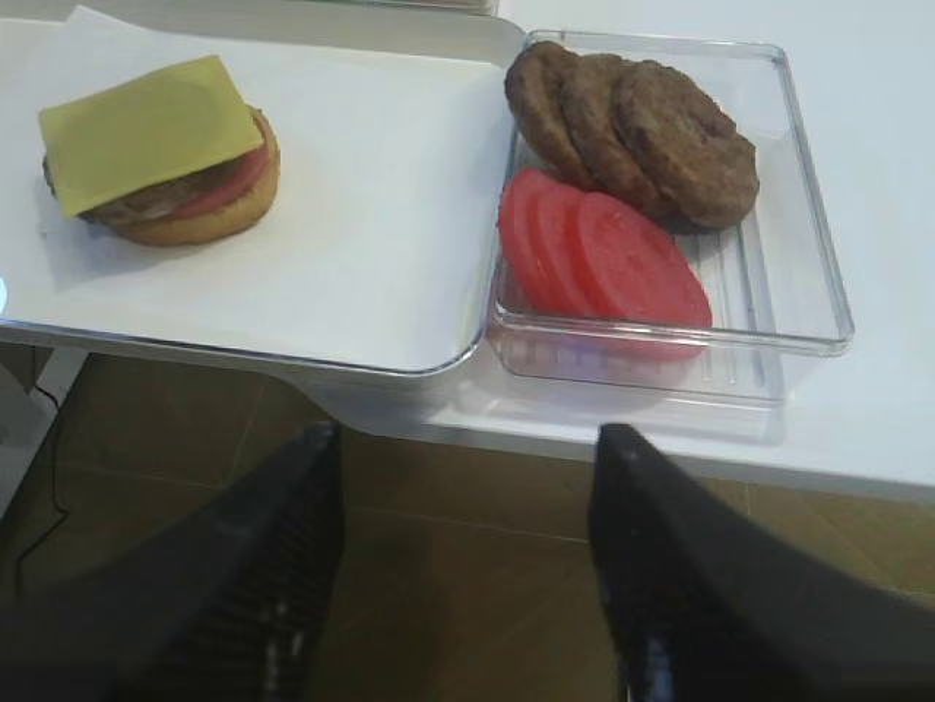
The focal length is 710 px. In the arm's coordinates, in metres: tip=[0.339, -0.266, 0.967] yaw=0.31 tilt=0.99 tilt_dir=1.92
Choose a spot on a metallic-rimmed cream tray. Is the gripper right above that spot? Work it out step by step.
Metallic-rimmed cream tray: at (361, 278)
Where the gripper would land: (491, 656)
Offset right in the image ~ -0.059 m
Offset up in the image ~ 0.165 m
Image right, in the arm's axes = (cos(yaw), sin(yaw)) = (cos(0.31), sin(0.31)) = (0.952, 0.305)
Image up, in the arm's axes = (-sin(yaw), cos(yaw)) = (-0.305, 0.952)
Move = offset right * image right + offset up * image up = -0.059 * (0.952, 0.305) + 0.165 * (-0.305, 0.952) = (-0.106, 0.139) m
Target = tip + move = (0.339, -0.266) + (-0.106, 0.139) = (0.233, -0.127) m
Length of the move = sqrt((-0.106)**2 + 0.139**2) = 0.175 m
Lined up (within 0.02 m)? 0.175 >= 0.02, so no
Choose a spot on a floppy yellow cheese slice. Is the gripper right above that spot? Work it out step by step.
Floppy yellow cheese slice: at (180, 120)
Where the gripper would land: (491, 656)
Offset right in the image ~ -0.143 m
Offset up in the image ~ 0.226 m
Image right, in the arm's axes = (cos(yaw), sin(yaw)) = (cos(0.31), sin(0.31)) = (0.952, 0.305)
Image up, in the arm's axes = (-sin(yaw), cos(yaw)) = (-0.305, 0.952)
Move = offset right * image right + offset up * image up = -0.143 * (0.952, 0.305) + 0.226 * (-0.305, 0.952) = (-0.205, 0.172) m
Target = tip + move = (0.339, -0.266) + (-0.205, 0.172) = (0.134, -0.094) m
Length of the move = sqrt((-0.205)**2 + 0.172**2) = 0.268 m
Lined up (within 0.02 m)? 0.268 >= 0.02, so no
